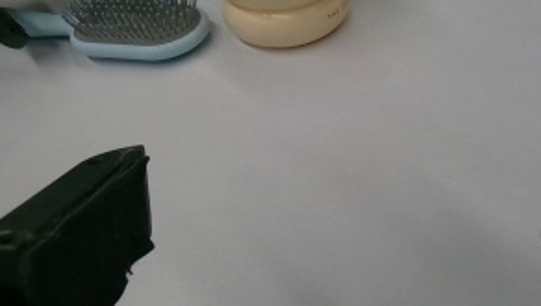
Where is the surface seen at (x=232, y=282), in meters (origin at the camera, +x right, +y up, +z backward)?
(-0.017, -0.060, -0.192)

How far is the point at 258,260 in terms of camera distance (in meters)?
0.196

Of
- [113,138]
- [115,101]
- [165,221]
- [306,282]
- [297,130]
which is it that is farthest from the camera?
[115,101]

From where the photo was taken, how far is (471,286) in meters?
0.168

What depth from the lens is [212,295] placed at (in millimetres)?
190

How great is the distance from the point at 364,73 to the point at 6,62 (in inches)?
12.08

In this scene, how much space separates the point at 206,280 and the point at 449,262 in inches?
4.39

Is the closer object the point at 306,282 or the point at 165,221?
the point at 306,282

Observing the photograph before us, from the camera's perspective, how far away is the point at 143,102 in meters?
0.292

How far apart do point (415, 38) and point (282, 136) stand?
132 millimetres

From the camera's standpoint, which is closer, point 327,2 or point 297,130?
point 297,130

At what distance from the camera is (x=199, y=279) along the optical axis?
19.7cm

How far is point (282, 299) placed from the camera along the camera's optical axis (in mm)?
182

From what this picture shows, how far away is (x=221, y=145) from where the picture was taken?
251mm

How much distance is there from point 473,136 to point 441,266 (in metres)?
0.083

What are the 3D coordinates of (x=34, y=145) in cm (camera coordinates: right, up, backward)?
(-15.7, 0.5, -28.3)

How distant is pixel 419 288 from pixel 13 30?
333 mm

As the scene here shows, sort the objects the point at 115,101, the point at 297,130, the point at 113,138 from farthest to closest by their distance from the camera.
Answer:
the point at 115,101, the point at 113,138, the point at 297,130

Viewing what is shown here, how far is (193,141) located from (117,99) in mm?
82

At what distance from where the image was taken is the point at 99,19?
32.5 centimetres

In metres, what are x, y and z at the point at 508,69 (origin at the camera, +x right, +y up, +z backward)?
(0.157, 0.055, -0.249)

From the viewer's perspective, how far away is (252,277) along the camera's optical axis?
0.192 metres
